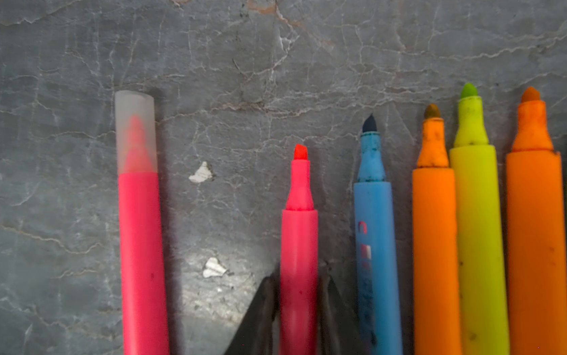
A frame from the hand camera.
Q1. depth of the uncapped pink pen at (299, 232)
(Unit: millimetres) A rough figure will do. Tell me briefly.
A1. The estimated depth of the uncapped pink pen at (299, 232) from the camera is 89 millimetres.

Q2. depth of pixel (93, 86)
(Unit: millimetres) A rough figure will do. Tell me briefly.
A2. The estimated depth of pixel (93, 86) from the camera is 124 millimetres.

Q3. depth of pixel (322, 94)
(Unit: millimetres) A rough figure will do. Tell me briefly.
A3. The estimated depth of pixel (322, 94) from the camera is 106 millimetres.

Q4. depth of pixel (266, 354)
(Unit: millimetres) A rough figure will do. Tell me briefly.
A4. The estimated depth of pixel (266, 354) from the camera is 82 millimetres.

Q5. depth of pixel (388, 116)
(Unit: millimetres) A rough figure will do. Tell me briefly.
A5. The estimated depth of pixel (388, 116) from the camera is 101 millimetres.

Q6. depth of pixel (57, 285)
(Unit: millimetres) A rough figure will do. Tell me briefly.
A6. The estimated depth of pixel (57, 285) from the camera is 120 millimetres.

